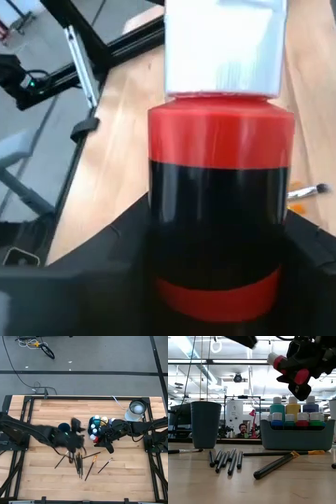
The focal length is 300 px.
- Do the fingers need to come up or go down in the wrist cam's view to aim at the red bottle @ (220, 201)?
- Up
